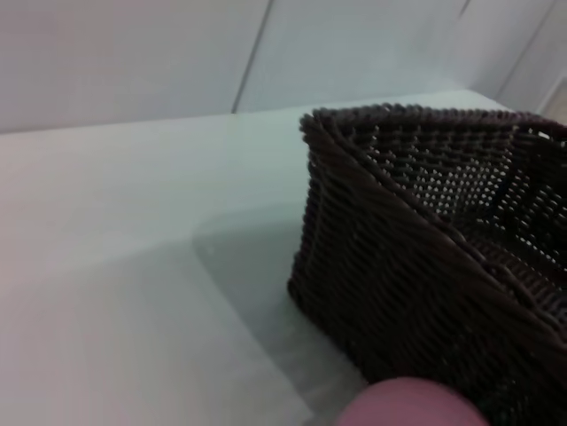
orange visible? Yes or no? No
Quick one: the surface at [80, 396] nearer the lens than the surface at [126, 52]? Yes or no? Yes
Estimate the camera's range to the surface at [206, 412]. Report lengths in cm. 29.1
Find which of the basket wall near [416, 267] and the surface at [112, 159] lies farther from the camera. surface at [112, 159]
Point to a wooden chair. Not in frame
